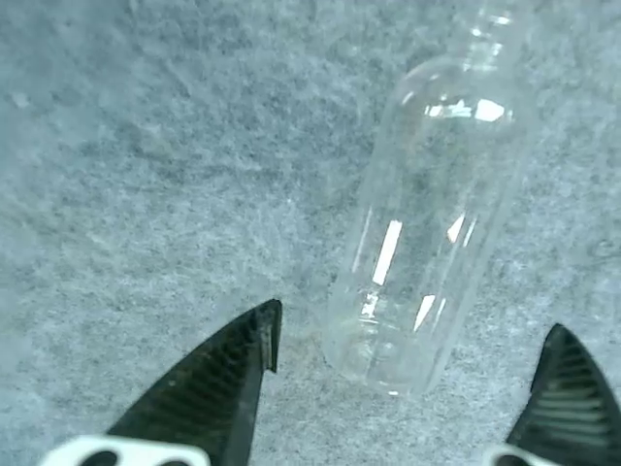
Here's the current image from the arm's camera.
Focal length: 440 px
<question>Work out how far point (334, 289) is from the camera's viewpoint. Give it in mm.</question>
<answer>159 mm.</answer>
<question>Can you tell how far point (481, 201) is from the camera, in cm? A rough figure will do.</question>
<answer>15 cm.</answer>
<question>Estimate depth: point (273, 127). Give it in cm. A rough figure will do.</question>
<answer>14 cm.</answer>
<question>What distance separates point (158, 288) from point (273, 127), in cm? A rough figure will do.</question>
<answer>7 cm.</answer>
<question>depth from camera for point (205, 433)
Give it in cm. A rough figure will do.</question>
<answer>8 cm.</answer>
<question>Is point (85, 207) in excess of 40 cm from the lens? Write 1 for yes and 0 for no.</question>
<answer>0</answer>
